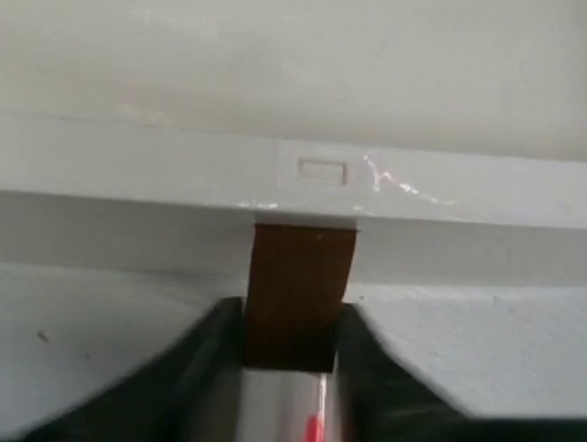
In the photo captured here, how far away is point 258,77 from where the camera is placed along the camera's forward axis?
0.202m

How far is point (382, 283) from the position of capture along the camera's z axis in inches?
7.43

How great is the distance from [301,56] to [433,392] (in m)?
0.138

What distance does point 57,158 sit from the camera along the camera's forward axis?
11.0cm

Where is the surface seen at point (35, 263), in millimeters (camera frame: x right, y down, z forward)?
(-68, 11, 176)

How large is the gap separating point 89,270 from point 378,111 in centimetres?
9.9

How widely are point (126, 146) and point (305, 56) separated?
0.351ft

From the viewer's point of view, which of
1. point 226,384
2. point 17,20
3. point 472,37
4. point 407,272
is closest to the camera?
point 226,384

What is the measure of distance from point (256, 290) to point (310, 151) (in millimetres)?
31

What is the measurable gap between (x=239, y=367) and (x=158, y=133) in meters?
0.052

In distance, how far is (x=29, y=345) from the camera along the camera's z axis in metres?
0.173

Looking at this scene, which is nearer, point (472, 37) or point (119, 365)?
point (119, 365)

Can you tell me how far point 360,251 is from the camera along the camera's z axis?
0.150 metres

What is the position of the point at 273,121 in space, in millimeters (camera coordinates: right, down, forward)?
(-6, -30, 200)

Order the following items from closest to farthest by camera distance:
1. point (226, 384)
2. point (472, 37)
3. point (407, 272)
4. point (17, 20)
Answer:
point (226, 384) < point (407, 272) < point (17, 20) < point (472, 37)

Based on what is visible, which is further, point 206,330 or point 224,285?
point 224,285

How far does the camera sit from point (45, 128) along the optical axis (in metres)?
0.111

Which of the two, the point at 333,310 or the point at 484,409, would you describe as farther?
the point at 484,409

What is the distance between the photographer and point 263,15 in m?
0.208

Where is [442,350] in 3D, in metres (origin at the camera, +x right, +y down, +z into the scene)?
(0.044, 0.038, 0.191)

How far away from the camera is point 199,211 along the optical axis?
116 millimetres

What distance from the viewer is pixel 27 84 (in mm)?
190
